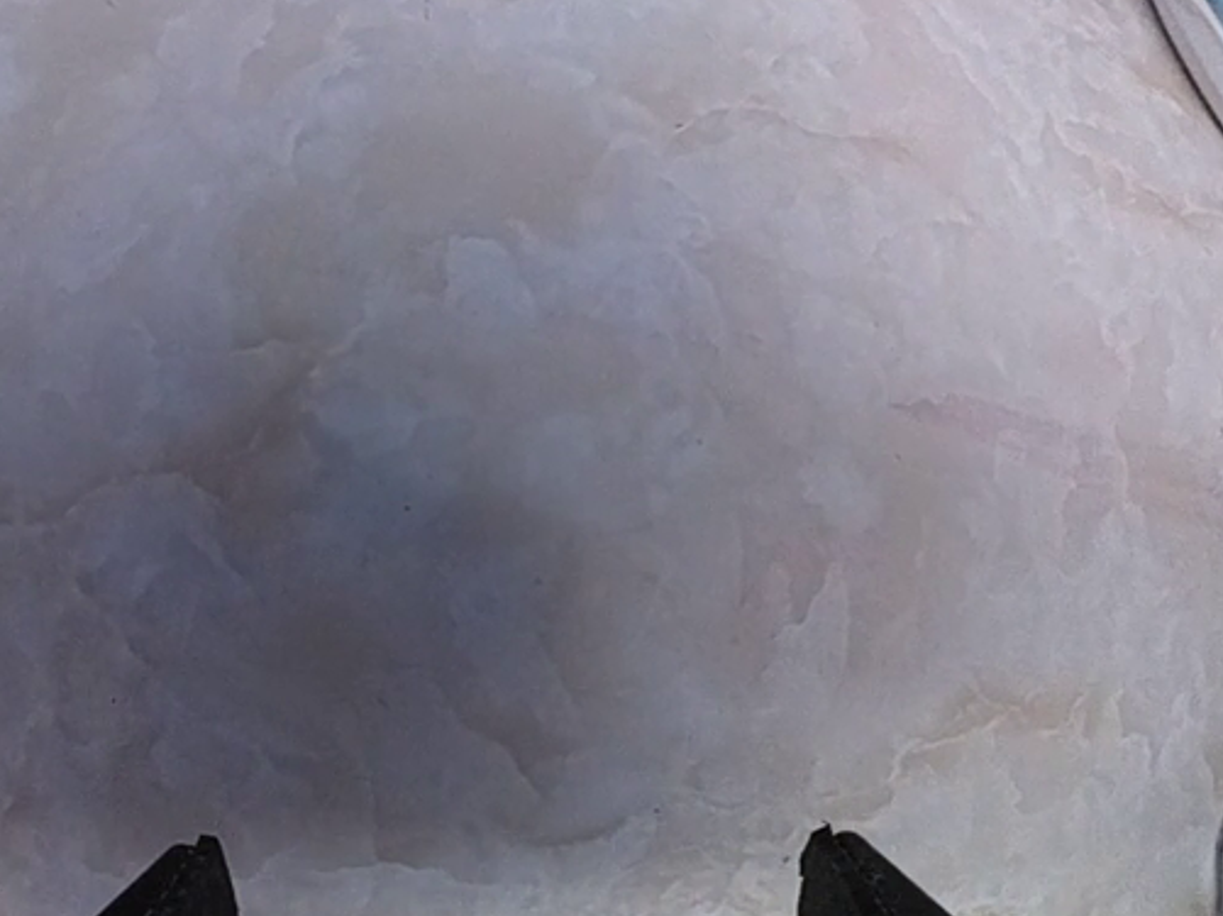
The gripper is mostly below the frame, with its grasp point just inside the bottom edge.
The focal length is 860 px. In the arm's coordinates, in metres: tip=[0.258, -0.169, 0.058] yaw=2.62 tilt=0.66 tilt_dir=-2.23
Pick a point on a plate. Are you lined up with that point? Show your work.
Plate: pixel (1192, 10)
Spot straight below the gripper: (480, 805)
Error right in the image: about 0.219 m
Error up in the image: about 0.199 m
Image right, in the arm's axes = (cos(yaw), sin(yaw)) = (cos(2.62), sin(2.62)) = (-0.867, 0.498)
Image up, in the arm's axes = (-sin(yaw), cos(yaw)) = (-0.498, -0.867)
Move = error right * image right + error up * image up = 0.219 * (-0.867, 0.498) + 0.199 * (-0.498, -0.867) = (-0.289, -0.063) m
New position = tip + move = (0.258, -0.169) + (-0.289, -0.063) = (-0.031, -0.232) m
Distance to move = sqrt((-0.289)^2 + (-0.063)^2) = 0.296 m
Lined up (within 0.02 m)? 0.296 >= 0.02, so no
